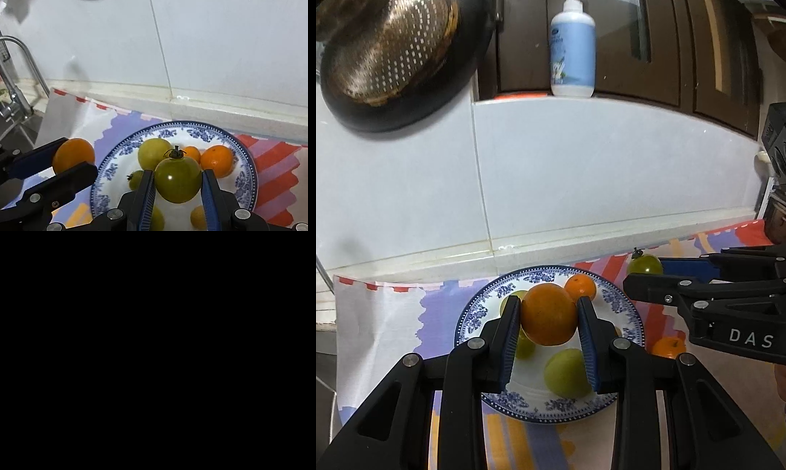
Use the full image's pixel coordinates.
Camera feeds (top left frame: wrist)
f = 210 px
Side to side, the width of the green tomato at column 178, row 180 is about 1.1 inches.
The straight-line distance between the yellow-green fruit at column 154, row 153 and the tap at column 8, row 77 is 20.6 inches.
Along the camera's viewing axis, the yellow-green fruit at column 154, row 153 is 9.9 inches out.
